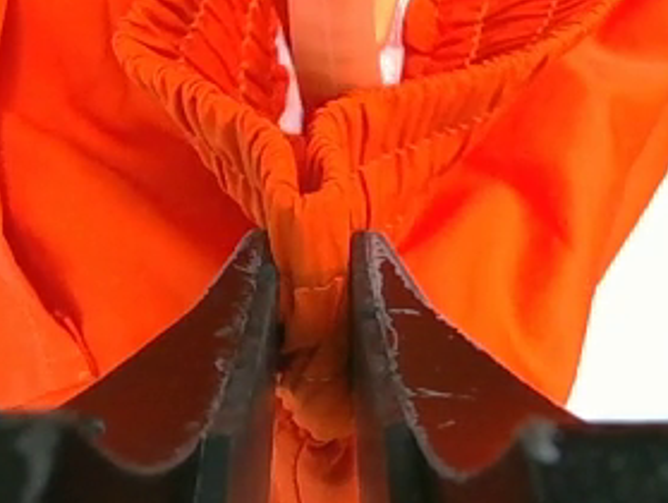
The image puts point (539, 13) at a depth of 19.9 centimetres.
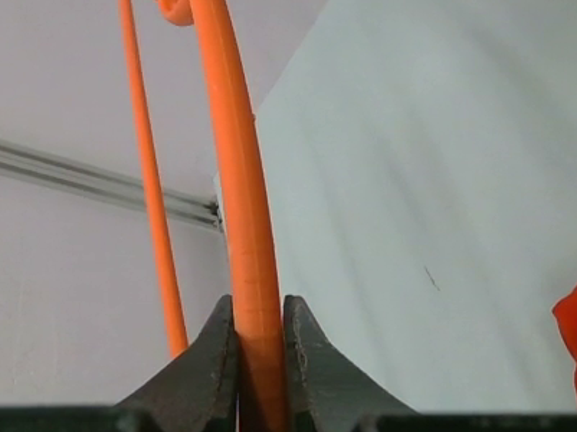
The image puts point (541, 222) at a depth of 37.0 centimetres.
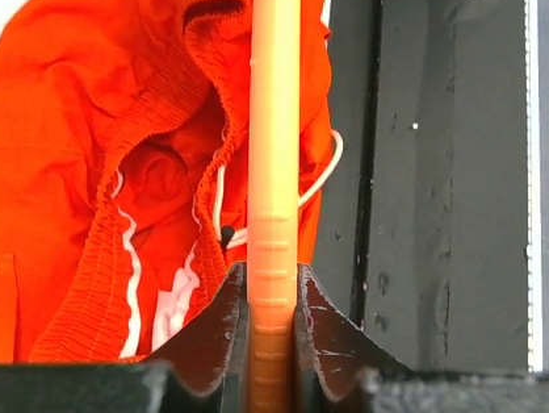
The image puts point (545, 366) at a depth of 35.3 centimetres.
